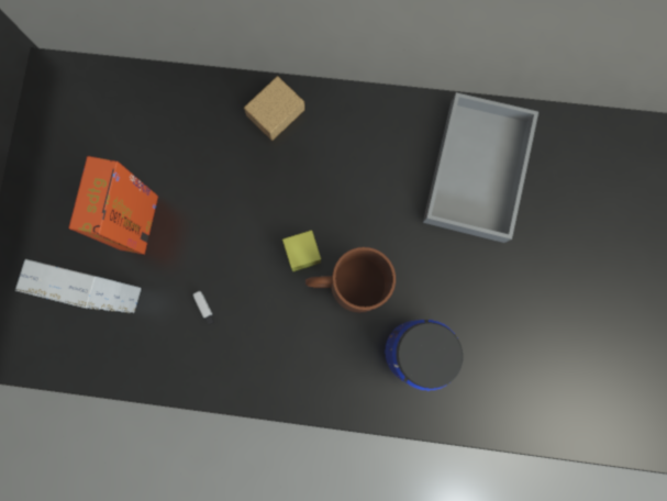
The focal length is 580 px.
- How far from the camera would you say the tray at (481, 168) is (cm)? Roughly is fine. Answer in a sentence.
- It's 88 centimeters away.
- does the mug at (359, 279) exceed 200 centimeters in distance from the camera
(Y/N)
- N
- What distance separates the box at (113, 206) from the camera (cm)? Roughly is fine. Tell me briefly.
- 70 centimeters, roughly.
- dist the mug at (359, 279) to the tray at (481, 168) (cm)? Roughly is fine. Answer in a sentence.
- I get 25 centimeters.
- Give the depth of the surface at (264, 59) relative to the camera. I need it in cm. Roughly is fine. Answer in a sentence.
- It's about 162 centimeters away.
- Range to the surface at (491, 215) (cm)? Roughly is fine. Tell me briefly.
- Maybe 87 centimeters.
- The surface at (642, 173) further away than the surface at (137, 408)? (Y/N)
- N
